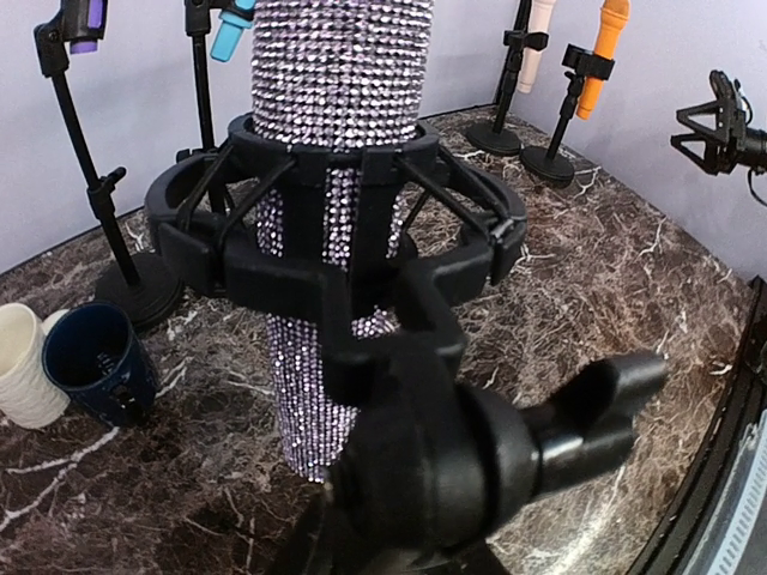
### Would a stick that only spans the distance from the camera to the blue mug at (97, 359) be long enough to touch the glittery microphone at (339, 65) from the camera?
Yes

### If someone meant to list the glittery microphone and the blue mug at (97, 359) from left to right but mistakenly went right to left, which would they name first, the blue mug at (97, 359) or the glittery microphone?
The glittery microphone

### With the origin at the cream mug at (32, 401) and x increasing to the left in the image, is the glittery microphone's x coordinate negative or positive?
Negative

### As a diptych made by cutting this image in two, which panel omits the blue mug at (97, 359), left or right?
Right

